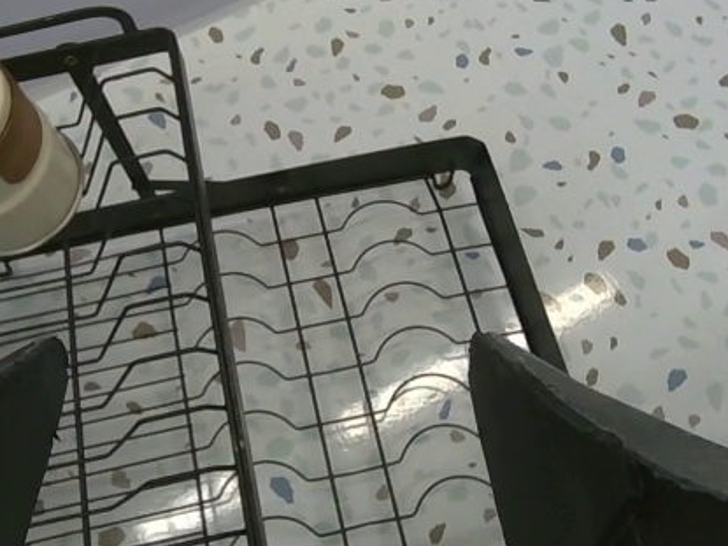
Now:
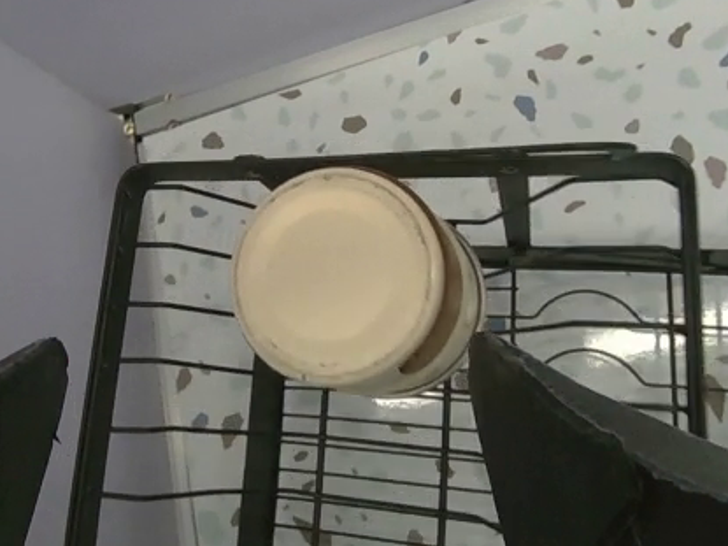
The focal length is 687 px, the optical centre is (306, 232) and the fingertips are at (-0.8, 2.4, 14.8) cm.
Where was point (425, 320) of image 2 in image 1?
out of view
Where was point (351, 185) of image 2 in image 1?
out of view
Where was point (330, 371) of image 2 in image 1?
out of view
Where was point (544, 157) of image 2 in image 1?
[90, 43]
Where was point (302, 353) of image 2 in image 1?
out of view
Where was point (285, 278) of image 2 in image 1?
out of view
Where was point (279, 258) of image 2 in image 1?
out of view
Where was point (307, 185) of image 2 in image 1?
out of view
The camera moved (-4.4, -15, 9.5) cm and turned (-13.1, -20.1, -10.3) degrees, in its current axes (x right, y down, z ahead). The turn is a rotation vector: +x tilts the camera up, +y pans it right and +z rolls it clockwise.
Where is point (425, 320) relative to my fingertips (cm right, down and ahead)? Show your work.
In image 1: out of view, so can't triangulate
Depth ≈ 18.9 cm
Right of the camera = (x − centre x) × depth ÷ focal length = (425 − 306) × 18.9 ÷ 687 = 3.3 cm
Down from the camera = (y − centre y) × depth ÷ focal length = (320 − 232) × 18.9 ÷ 687 = 2.4 cm
From the fingertips = (right, down, depth) − fingertips = (3.3, 2.4, 18.9) − (-0.8, 2.4, 14.8) = (4.1, 0.0, 4.1) cm
Between the fingers? no
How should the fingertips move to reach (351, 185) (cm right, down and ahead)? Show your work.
In image 1: out of view, so can't triangulate
Depth ≈ 20.1 cm
Right of the camera = (x − centre x) × depth ÷ focal length = (351 − 306) × 20.1 ÷ 687 = 1.3 cm
Down from the camera = (y − centre y) × depth ÷ focal length = (185 − 232) × 20.1 ÷ 687 = -1.4 cm
From the fingertips = (right, down, depth) − fingertips = (1.3, -1.4, 20.1) − (-0.8, 2.4, 14.8) = (2.1, -3.8, 5.3) cm
Between the fingers? no
